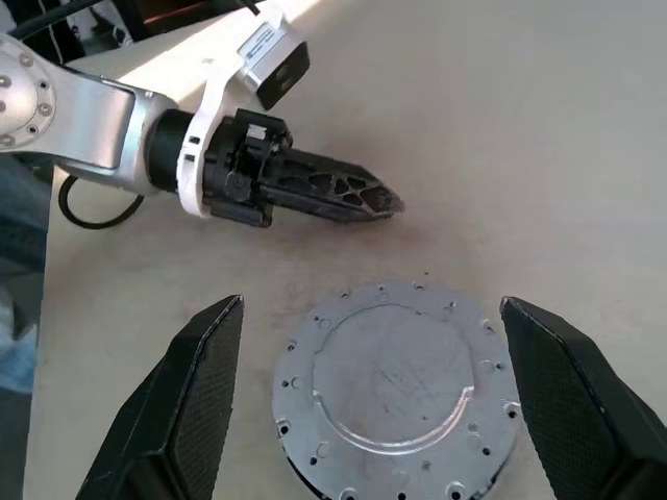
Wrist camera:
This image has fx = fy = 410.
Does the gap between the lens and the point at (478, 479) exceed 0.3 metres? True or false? False
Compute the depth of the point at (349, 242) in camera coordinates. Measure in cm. Estimated at 22.6 centimetres.
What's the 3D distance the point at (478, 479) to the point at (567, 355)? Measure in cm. 7.5 centimetres
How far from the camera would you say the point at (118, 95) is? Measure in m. The depth is 0.200 metres.
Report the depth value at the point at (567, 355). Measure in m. About 0.074 metres.
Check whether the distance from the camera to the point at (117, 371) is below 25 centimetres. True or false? True
